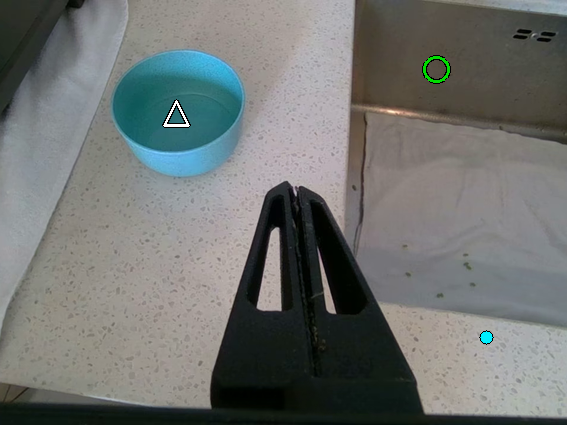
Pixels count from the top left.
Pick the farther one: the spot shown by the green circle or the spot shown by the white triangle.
spot shown by the green circle
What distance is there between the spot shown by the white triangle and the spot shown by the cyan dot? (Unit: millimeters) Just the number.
324
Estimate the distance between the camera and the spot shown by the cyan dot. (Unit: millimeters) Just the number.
310
